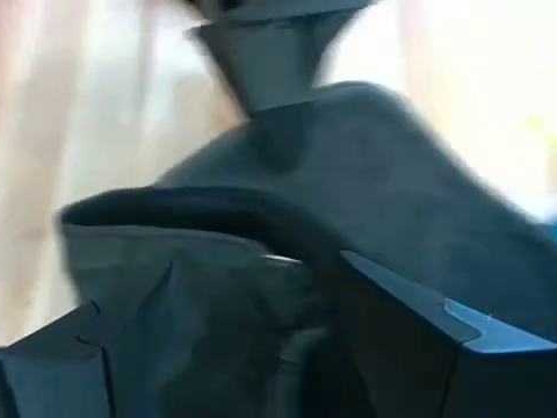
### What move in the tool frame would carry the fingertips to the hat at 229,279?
Left: 1.0 cm / down: 3.1 cm / forward: 4.8 cm

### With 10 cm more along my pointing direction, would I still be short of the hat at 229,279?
No

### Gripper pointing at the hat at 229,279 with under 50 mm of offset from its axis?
Yes

